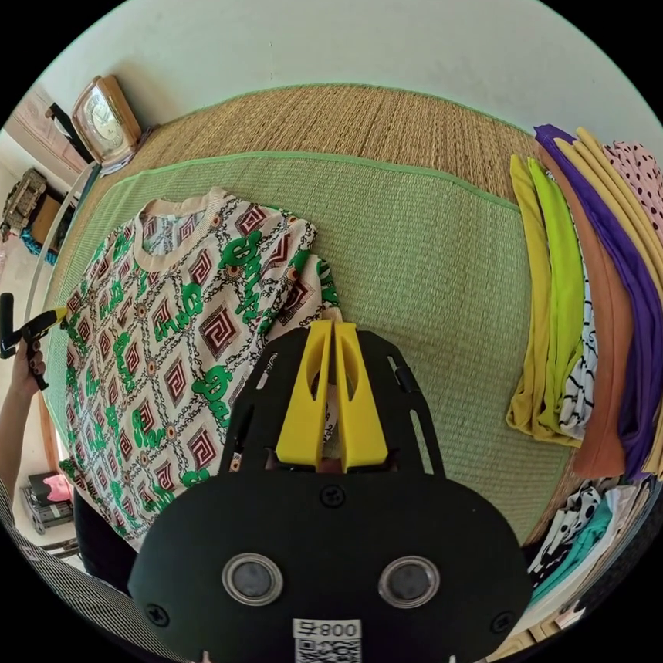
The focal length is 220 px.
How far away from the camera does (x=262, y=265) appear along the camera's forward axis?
214 mm

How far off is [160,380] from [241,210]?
0.231 m

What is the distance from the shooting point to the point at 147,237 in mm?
257

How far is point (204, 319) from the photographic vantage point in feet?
0.703

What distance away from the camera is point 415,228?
19.3cm

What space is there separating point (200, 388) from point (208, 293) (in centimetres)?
10.5

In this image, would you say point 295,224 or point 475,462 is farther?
point 295,224

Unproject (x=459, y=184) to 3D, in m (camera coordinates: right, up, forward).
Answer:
(0.151, 0.173, 0.193)

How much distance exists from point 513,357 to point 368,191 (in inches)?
9.00

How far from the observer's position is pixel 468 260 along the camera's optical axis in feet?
0.596

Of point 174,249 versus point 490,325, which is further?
point 174,249

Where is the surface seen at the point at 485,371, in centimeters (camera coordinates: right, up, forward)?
(14.0, -3.6, 16.5)

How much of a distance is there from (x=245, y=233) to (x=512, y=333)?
0.984 feet

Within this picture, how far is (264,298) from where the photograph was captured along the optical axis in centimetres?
20.5

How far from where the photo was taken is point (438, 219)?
190 millimetres

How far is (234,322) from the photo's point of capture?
209mm

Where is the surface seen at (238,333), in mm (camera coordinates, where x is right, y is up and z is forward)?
(-93, -2, 206)

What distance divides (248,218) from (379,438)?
0.259 metres

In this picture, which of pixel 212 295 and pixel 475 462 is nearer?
pixel 475 462

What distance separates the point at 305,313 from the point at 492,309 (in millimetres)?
180

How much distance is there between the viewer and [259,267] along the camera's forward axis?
0.701ft
